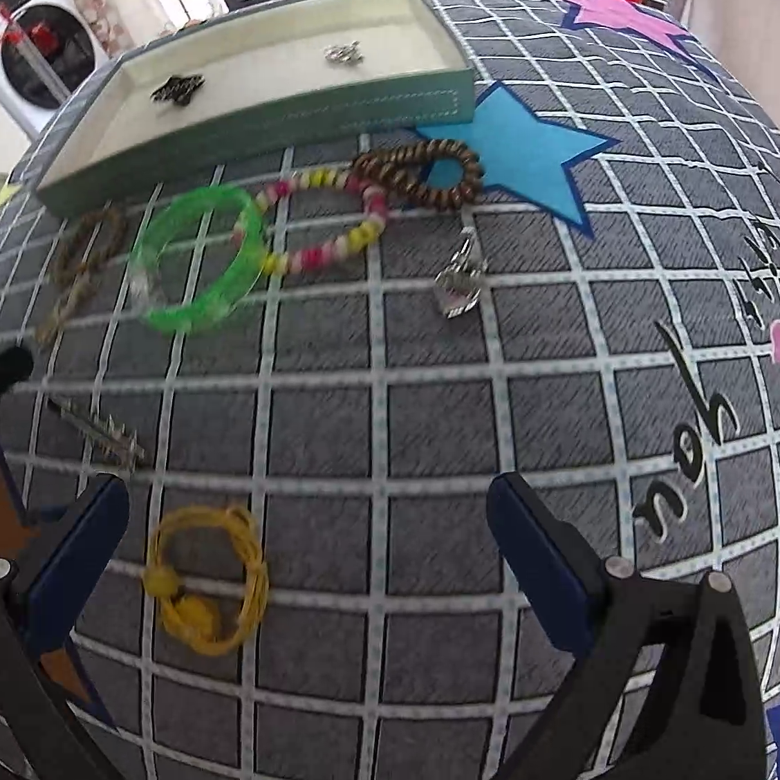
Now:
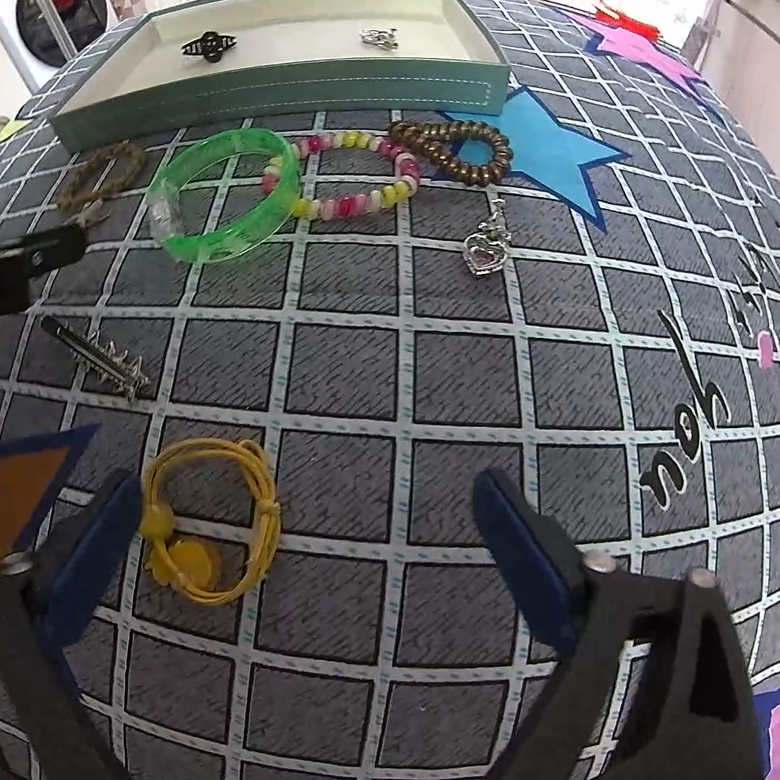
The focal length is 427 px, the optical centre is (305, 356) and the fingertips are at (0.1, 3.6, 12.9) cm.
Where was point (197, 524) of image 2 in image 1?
[199, 582]
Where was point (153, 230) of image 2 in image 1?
[136, 303]
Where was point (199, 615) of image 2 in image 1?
[207, 660]
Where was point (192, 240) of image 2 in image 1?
[172, 311]
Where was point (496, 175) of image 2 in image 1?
[467, 196]
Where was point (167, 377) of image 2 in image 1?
[162, 448]
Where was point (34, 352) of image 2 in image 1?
[47, 428]
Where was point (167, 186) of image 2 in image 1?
[145, 254]
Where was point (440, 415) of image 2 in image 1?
[415, 469]
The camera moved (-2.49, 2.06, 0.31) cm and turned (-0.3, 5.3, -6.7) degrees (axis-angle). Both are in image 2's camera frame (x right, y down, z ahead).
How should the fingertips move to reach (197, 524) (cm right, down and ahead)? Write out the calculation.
Same point in image 1: (199, 582)
Lens distortion: too large to triangulate
Estimated depth: about 12.8 cm
Right of the camera: about -3.5 cm
Down from the camera: about 5.4 cm
From the fingertips = (right, down, depth) - fingertips = (-3.5, 5.4, 12.8) - (0.1, 3.6, 12.9) = (-3.6, 1.8, -0.1) cm
If I closed now, would that point be between the fingertips? maybe
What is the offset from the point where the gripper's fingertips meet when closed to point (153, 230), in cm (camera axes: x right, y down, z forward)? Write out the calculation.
Same point in image 1: (136, 303)
Lens distortion: small
With the camera's turn undone = (136, 303) rotated by (0.3, -5.3, 6.7) degrees = (96, 276)
Disparity in x = 96 - 153 = -57 px
Pixels from centre = 96 - 305 = -209 px
Depth = (focal length * move right - pixels from centre * move ahead) / disparity = (427 * (-2.49) - (-209) * 0.31) / (-57) = (-1063.23 - (-64.79)) / (-57) = -998.44 / (-57) = 17.5 cm
Right of the camera: about -6.8 cm
Down from the camera: about -5.6 cm
From the fingertips = (right, down, depth) - fingertips = (-6.8, -5.6, 17.5) - (0.1, 3.6, 12.9) = (-6.9, -9.2, 4.6) cm
If I closed now, would that point be between the fingertips? no
